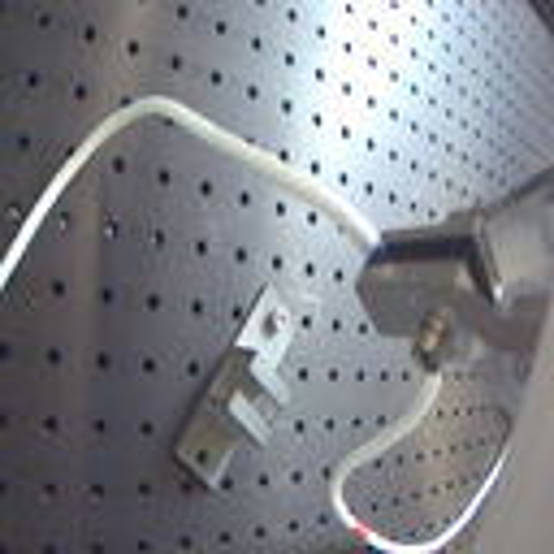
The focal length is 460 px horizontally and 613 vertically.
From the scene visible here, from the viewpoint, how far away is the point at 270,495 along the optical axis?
0.871 ft

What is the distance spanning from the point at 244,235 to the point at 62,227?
10.1cm

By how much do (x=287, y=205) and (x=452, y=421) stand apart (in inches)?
8.56

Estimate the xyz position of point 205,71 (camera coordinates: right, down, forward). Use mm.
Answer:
(-43, -89, 244)

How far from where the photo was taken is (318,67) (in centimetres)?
29.1

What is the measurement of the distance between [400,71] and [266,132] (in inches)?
5.50

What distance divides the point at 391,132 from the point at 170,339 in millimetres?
203

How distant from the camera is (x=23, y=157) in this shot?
189 mm

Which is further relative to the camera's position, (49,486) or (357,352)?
(357,352)

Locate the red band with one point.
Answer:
[361,530]

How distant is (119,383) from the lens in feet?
0.706

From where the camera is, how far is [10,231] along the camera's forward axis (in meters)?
0.185

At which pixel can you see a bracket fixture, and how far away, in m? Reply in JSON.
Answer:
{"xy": [244, 400], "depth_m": 0.224}

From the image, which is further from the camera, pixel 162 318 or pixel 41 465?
pixel 162 318

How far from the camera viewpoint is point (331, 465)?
0.960 feet

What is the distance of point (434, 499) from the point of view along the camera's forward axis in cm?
36.0

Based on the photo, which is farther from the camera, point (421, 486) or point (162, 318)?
point (421, 486)

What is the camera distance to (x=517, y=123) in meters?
0.460

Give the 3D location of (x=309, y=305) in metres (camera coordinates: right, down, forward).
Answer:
(0.018, 0.012, 0.284)

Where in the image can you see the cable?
(218, 140)
